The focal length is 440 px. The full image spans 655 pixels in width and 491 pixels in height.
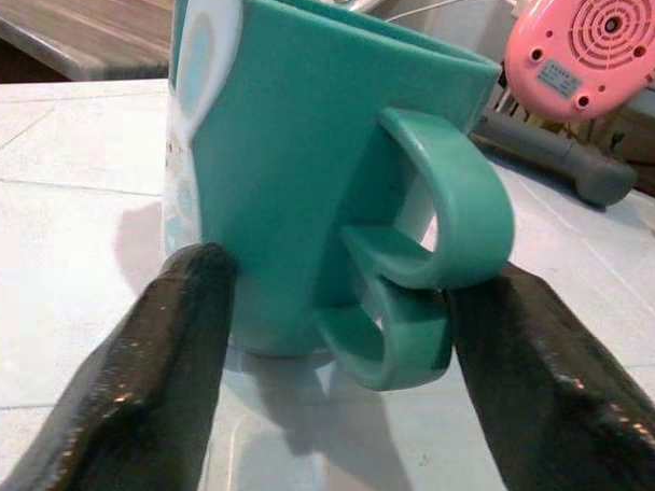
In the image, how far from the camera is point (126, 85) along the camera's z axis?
0.984 ft

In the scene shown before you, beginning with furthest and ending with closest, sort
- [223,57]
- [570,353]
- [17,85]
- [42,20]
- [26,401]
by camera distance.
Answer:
[42,20] → [17,85] → [26,401] → [223,57] → [570,353]

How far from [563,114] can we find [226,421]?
39.9 centimetres

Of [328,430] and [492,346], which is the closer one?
[492,346]

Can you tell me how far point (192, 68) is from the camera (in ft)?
0.302

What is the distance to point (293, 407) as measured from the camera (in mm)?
120

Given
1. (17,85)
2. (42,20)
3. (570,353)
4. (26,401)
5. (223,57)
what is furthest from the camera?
(42,20)

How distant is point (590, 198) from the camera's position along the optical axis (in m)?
0.327

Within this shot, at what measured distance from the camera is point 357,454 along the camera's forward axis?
0.114 metres

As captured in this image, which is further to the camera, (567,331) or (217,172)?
(217,172)

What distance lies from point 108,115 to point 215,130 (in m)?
0.198

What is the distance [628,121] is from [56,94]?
48.7 cm

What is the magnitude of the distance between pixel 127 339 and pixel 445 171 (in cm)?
5.5

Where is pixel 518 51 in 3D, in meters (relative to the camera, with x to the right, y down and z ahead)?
(0.169, -0.172, 0.378)

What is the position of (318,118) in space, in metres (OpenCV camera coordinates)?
(-0.002, -0.025, 0.083)

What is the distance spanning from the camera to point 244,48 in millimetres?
80

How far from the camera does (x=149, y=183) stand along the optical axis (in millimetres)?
200

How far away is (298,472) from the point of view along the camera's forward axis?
107 mm

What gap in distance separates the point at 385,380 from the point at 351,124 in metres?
0.050

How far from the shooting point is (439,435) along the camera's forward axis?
0.126 metres

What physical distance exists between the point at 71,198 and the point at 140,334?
0.141 metres

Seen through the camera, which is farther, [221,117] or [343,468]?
[343,468]

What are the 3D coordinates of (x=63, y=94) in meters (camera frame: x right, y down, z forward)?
(-0.161, -0.092, 0.260)
